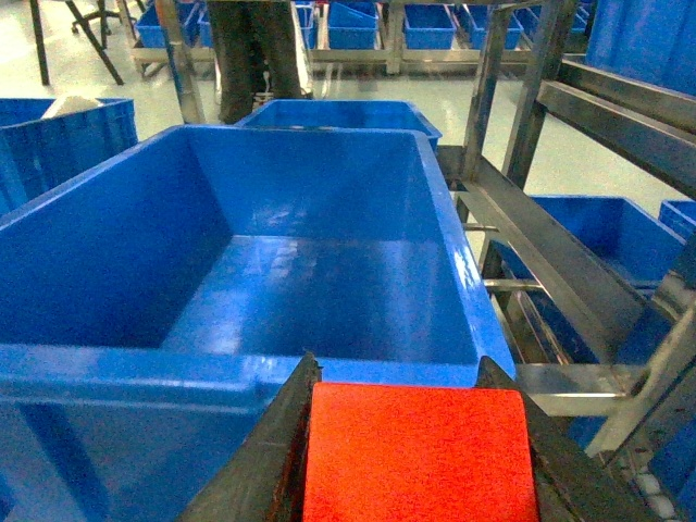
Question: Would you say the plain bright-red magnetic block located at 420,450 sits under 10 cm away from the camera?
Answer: Yes

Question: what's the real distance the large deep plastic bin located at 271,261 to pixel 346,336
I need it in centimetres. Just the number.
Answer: 19.8

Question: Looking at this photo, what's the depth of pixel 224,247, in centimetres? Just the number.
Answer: 66.3

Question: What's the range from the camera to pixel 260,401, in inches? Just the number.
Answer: 7.4

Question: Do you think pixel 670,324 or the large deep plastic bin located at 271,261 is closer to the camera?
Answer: pixel 670,324

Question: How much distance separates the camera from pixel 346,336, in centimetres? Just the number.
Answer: 49.0

